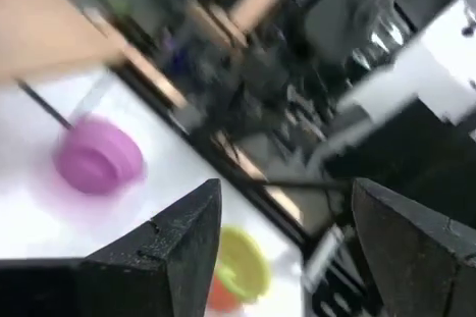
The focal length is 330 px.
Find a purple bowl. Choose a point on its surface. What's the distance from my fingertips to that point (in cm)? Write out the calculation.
Where the fingertips would meet: at (288, 195), depth ≈ 11.0 cm
Purple bowl: at (99, 159), depth ≈ 46.3 cm
Forward = object depth - fingertip depth = 46.3 - 11.0 = 35.3 cm
Right of the fingertips ≈ -23.2 cm
Down from the fingertips ≈ 1.2 cm
Straight-line distance = √(forward² + right² + down²) = √(35.3² + (-23.2)² + 1.2²) = 42.3 cm
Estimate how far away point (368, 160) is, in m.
4.057
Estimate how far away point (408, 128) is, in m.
4.176
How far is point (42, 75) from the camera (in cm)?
30.3
